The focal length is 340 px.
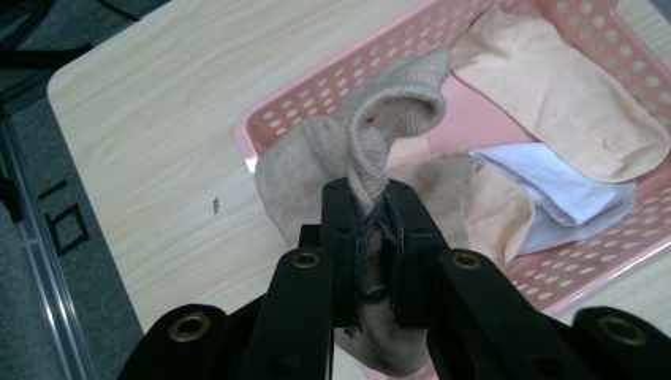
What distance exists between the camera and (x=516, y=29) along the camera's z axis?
300mm

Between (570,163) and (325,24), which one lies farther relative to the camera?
(325,24)

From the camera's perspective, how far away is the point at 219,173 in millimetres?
323

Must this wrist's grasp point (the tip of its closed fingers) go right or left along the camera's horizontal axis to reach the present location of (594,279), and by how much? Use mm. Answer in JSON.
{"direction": "right", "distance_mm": 140}

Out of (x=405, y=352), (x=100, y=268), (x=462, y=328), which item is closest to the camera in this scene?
(x=462, y=328)

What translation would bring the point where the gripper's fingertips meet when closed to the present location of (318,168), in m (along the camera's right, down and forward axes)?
(-0.016, -0.016, 0.022)

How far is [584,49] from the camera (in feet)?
0.952

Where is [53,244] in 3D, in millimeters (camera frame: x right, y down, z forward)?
(-865, 166, 1042)

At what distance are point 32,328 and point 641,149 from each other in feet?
4.662

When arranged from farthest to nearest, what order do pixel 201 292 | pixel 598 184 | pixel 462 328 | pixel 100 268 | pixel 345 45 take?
1. pixel 100 268
2. pixel 345 45
3. pixel 201 292
4. pixel 598 184
5. pixel 462 328

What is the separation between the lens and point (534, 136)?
0.292 m

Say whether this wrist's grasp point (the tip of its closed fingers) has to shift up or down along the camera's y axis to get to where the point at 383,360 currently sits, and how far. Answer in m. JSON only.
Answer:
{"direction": "down", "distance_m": 0.039}

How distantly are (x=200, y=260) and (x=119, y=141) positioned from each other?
149 millimetres

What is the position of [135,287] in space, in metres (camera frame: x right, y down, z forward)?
(-0.186, 0.090, 0.316)

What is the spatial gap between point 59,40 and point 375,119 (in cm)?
153.1

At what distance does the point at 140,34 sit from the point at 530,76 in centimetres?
38.6

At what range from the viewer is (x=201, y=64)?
344 millimetres

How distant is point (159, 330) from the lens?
5.7 cm

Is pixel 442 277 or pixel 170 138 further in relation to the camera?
pixel 170 138

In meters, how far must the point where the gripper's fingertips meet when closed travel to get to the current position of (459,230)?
0.167

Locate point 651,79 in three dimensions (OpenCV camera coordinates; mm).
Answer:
(237, -83, 257)

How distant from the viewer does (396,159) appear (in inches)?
11.73

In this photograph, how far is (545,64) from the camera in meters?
0.297

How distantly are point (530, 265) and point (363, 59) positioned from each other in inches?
8.12

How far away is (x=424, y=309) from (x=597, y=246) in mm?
219

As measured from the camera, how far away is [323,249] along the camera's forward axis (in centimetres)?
8.1

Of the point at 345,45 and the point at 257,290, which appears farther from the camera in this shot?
the point at 345,45
